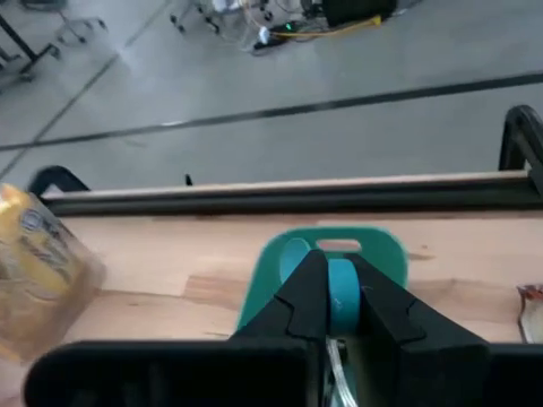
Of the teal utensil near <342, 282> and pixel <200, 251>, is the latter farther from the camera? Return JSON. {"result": true}
